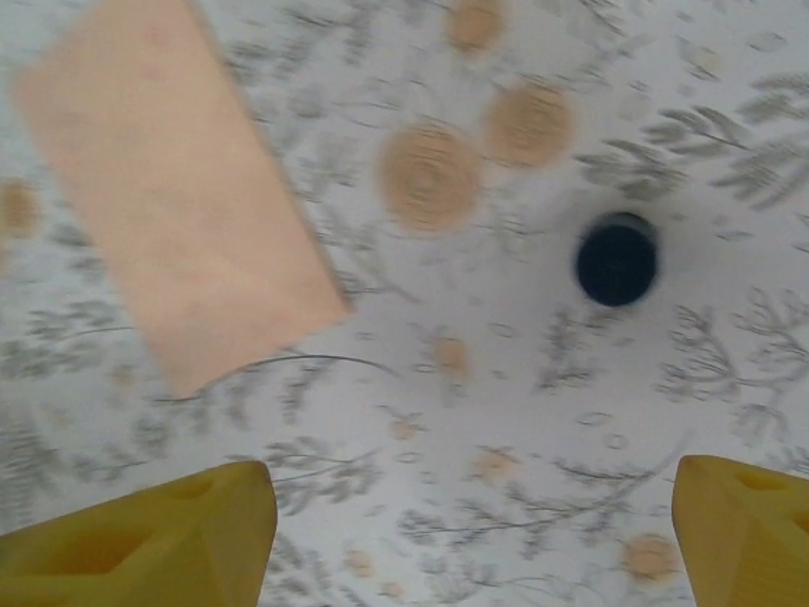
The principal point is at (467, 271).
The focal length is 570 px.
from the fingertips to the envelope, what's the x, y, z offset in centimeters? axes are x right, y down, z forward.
(-14.2, -10.4, 14.4)
